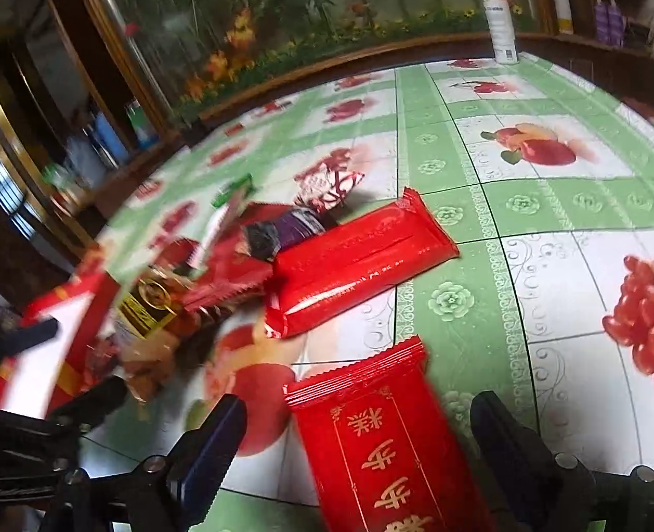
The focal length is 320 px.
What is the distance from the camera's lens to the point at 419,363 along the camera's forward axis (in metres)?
0.123

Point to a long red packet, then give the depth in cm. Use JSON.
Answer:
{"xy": [357, 268], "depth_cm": 16.5}

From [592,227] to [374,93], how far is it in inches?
15.80

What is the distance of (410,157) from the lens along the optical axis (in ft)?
0.842

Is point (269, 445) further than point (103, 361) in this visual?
No

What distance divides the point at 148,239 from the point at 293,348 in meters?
0.312

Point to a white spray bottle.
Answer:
[500,24]

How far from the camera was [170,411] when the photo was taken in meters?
0.162

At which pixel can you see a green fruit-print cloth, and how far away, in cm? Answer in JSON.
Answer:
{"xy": [581, 201], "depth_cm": 15.6}

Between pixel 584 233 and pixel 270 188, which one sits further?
pixel 270 188

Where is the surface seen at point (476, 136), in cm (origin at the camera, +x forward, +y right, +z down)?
(25.2, 13.1, -12.2)

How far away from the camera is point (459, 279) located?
0.500 ft

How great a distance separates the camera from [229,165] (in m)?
0.432

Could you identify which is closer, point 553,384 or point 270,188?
point 553,384

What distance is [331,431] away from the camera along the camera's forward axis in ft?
0.362

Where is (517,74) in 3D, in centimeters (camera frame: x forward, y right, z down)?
(37.3, 28.4, -31.8)

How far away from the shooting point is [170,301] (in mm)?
174

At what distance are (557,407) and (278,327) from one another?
0.444 ft

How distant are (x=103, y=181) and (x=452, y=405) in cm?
197.8

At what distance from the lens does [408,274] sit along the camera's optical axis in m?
0.161
